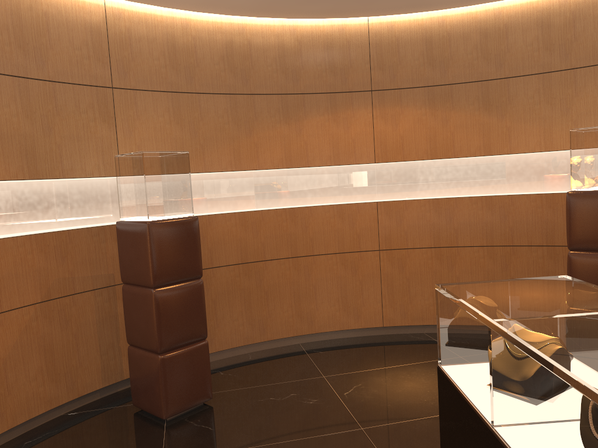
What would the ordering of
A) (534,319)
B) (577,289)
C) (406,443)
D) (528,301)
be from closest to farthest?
(534,319) → (528,301) → (577,289) → (406,443)

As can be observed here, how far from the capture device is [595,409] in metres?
1.14

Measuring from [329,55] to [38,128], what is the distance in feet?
9.34

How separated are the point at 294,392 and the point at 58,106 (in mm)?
2937

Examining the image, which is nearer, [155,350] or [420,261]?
[155,350]

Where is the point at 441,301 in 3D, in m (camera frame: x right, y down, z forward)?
(0.62, 0.34, 2.26)

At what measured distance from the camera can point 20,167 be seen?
3.76 m

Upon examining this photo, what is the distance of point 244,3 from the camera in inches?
180

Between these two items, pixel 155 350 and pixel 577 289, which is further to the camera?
pixel 155 350

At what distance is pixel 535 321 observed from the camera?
1.68 m

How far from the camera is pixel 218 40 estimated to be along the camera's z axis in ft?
16.2

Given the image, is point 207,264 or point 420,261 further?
point 420,261

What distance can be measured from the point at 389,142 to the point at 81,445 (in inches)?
152

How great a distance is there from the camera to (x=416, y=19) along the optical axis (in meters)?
5.25

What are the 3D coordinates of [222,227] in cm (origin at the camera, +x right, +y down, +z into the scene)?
(-74, 3, 504)

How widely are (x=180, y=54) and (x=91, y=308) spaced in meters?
2.39

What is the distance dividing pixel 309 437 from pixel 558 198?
10.9ft

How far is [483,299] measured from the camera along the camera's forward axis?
200 cm

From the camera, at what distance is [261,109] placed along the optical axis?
5.15 meters

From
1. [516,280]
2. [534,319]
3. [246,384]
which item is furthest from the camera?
[246,384]

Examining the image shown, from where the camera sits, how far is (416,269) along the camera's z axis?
548 cm

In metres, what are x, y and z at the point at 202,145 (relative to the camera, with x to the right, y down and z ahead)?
(-0.92, -0.74, 4.90)

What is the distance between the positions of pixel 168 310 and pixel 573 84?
414cm
